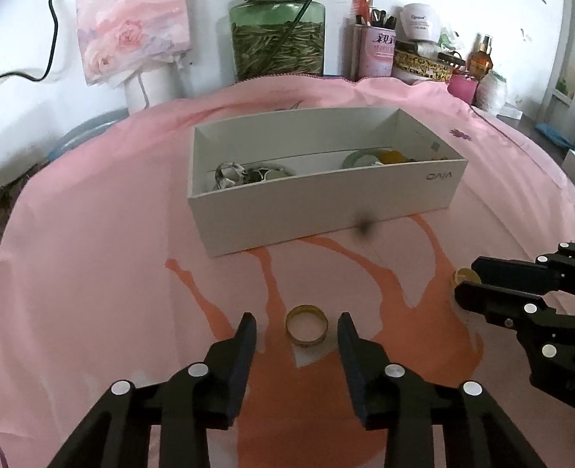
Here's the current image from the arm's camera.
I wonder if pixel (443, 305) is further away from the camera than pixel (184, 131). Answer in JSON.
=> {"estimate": false}
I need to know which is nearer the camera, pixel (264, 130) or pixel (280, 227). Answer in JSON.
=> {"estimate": "pixel (280, 227)"}
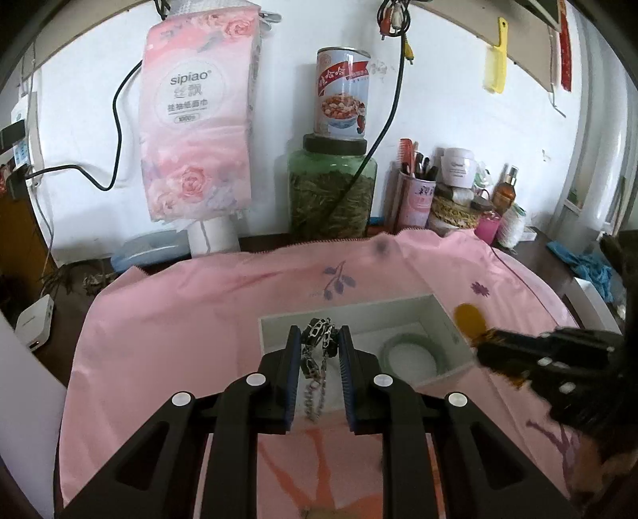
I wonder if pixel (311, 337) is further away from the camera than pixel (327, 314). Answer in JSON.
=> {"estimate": false}
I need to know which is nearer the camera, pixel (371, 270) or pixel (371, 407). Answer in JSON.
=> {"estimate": "pixel (371, 407)"}
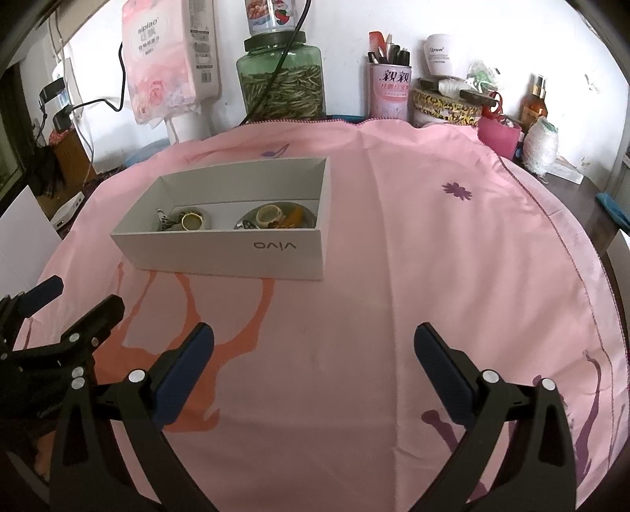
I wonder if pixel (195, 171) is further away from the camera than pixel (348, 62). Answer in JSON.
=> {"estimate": false}
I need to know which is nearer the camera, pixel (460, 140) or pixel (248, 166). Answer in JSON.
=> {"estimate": "pixel (248, 166)"}
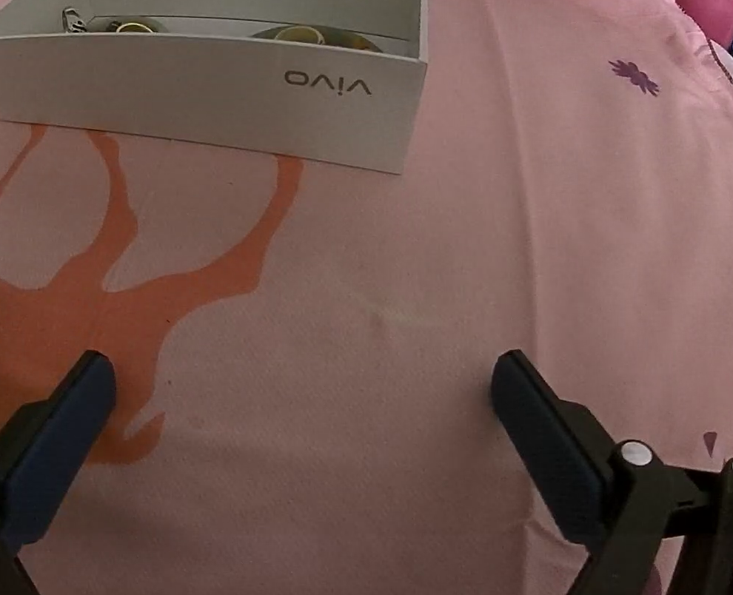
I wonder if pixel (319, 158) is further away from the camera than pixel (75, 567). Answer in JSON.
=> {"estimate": true}
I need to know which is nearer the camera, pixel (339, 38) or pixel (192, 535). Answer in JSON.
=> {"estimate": "pixel (192, 535)"}
